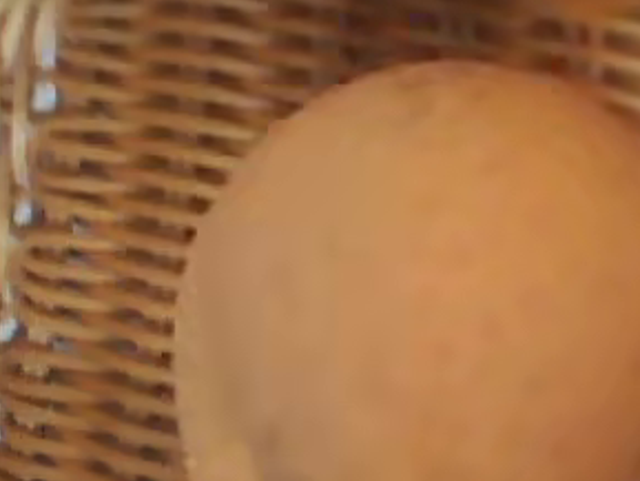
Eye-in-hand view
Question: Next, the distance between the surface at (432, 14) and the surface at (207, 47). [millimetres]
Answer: approximately 39 mm

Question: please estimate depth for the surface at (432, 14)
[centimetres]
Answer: approximately 17.2 cm

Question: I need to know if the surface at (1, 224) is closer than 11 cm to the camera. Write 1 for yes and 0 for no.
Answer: 0

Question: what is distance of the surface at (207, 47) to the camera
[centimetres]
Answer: approximately 18.8 cm

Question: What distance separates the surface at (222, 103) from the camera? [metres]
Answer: approximately 0.187 m

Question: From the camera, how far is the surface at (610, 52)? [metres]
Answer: approximately 0.161 m

